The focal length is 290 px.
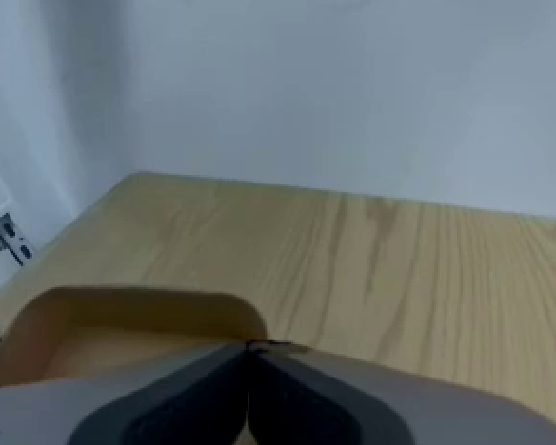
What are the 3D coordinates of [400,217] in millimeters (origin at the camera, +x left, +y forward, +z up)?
(-109, 249, 3)

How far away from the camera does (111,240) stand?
0.925 ft

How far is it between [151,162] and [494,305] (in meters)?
0.405

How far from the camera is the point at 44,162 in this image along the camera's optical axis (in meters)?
0.512

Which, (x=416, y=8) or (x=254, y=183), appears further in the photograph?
(x=254, y=183)

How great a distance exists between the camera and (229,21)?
0.213m

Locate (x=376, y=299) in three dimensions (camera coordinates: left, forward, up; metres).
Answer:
(-0.068, 0.195, -0.054)

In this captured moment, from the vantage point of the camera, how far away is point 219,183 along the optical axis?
334mm

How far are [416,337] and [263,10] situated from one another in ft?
0.868

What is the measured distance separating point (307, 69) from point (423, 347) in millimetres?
221

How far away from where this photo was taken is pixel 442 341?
0.164 meters

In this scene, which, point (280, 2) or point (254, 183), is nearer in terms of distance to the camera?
point (280, 2)

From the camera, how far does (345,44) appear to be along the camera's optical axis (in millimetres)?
197

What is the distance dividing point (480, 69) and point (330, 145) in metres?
0.138

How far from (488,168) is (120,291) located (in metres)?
0.293

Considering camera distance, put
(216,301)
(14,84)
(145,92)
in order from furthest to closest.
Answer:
(14,84), (145,92), (216,301)

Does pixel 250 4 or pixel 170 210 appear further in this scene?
pixel 170 210

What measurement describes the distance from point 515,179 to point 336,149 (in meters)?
0.160

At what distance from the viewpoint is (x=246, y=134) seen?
0.935ft

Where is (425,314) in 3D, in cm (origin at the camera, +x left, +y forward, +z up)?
(-9.8, 18.0, -6.2)

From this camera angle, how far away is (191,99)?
0.281 meters

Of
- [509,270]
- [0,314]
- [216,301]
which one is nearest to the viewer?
[216,301]

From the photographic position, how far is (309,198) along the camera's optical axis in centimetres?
28.7
